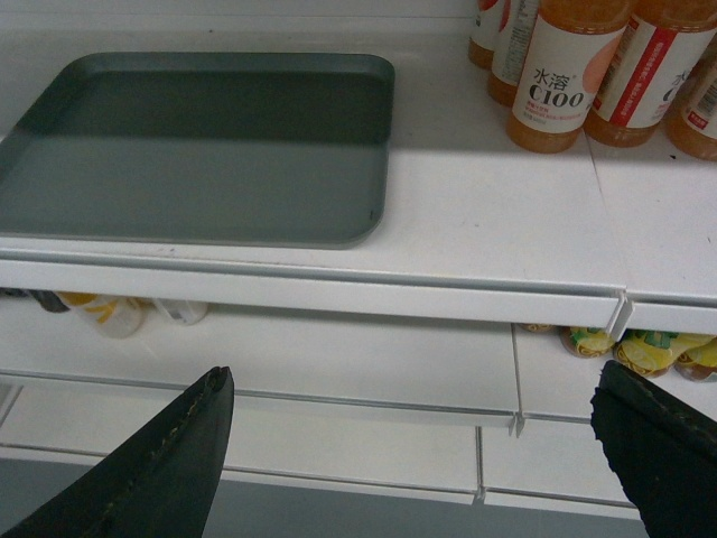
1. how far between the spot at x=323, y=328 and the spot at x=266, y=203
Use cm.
roughly 29.1 centimetres
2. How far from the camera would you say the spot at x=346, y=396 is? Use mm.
Maybe 560 millimetres.
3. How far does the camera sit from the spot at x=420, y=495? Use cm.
The spot at x=420, y=495 sits about 72.9 centimetres away.
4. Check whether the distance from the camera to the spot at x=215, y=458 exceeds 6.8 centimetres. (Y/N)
Y
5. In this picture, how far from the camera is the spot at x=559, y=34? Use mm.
It's roughly 312 millimetres from the lens.
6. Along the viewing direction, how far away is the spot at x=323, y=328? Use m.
0.614 metres from the camera.
